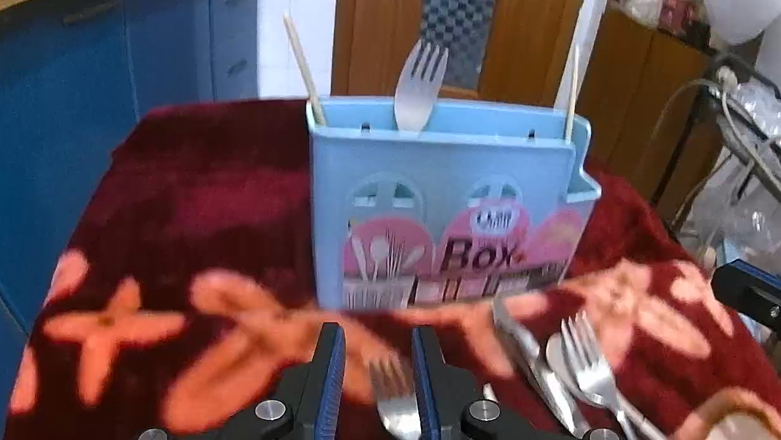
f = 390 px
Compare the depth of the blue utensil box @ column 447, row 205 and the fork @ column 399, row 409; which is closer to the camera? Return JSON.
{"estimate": "fork"}
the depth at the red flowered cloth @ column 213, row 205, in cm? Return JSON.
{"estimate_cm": 29.4}
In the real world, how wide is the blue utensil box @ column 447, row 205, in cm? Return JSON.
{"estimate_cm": 12.6}
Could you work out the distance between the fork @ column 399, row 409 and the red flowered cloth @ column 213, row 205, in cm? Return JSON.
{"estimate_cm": 21.3}
